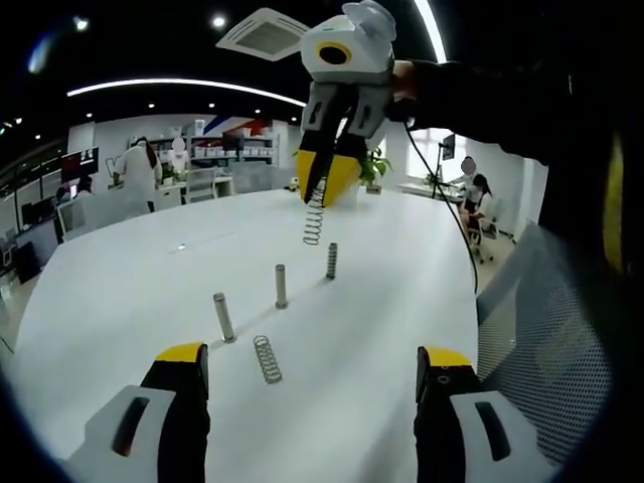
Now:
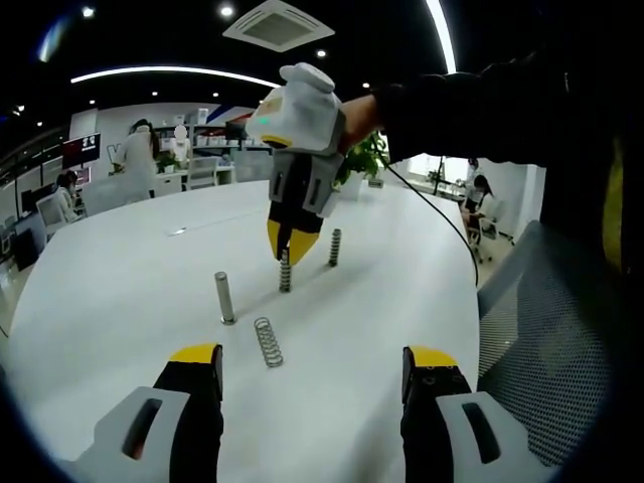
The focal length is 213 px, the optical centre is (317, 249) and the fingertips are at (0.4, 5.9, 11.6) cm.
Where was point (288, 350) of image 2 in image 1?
[287, 366]
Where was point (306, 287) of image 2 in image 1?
[304, 302]
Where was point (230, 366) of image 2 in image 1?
[230, 383]
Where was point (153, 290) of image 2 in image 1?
[154, 309]
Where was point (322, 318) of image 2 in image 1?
[320, 333]
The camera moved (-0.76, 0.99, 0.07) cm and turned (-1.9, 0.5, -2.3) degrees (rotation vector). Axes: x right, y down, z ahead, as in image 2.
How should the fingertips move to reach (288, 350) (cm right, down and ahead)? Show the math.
In image 1: (287, 366)
Lens distortion: too large to triangulate
Depth by eye ≈ 18.0 cm
Right of the camera ≈ -2.7 cm
Down from the camera ≈ 9.3 cm
Offset = (right, down, depth) − fingertips = (-2.7, 9.3, 18.0) − (0.4, 5.9, 11.6) = (-3.1, 3.4, 6.4) cm
Between the fingers? no
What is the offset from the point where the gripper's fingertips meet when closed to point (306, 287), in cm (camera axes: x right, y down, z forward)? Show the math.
In image 1: (304, 302)
Lens distortion: small
Without the rotation = (304, 302) rotated by (1.9, -0.5, 2.3) degrees = (300, 294)
Disparity in y = 294 − 287 = 7 px, too small to triangulate
Depth by eye ≈ 28.0 cm
Right of the camera = (x − centre x) × depth / focal length = (306 − 317) × 28.0 / 213 = -1.4 cm
Down from the camera = (y − centre y) × depth / focal length = (287 − 249) × 28.0 / 213 = 5.0 cm
Offset = (right, down, depth) − fingertips = (-1.4, 5.0, 28.0) − (0.4, 5.9, 11.6) = (-1.8, -0.9, 16.4) cm
Between the fingers? no
